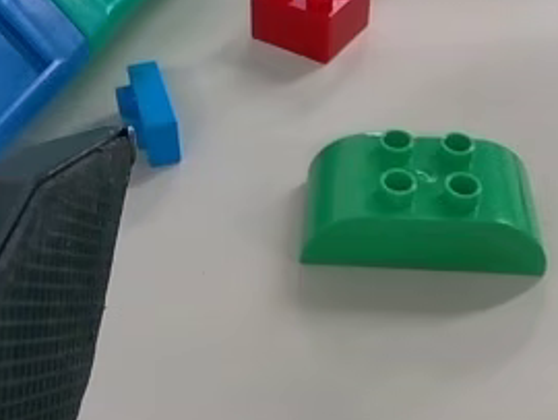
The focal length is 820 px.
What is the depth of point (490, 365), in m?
0.188
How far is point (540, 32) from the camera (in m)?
0.303
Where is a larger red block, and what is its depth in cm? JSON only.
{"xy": [308, 11], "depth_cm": 27.7}
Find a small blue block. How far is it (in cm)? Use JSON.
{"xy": [143, 100], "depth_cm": 23.9}
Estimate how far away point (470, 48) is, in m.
0.293
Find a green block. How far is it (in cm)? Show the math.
Pixel: (397, 199)
Edges: (307, 194), (535, 206)
Size in the image = √((535 - 307)² + (206 - 194)²) = 228 px
Real size ≈ 6.0 cm
Distance = focal length × real size / size in the image = 820 × 6.0 / 228 = 21.6 cm
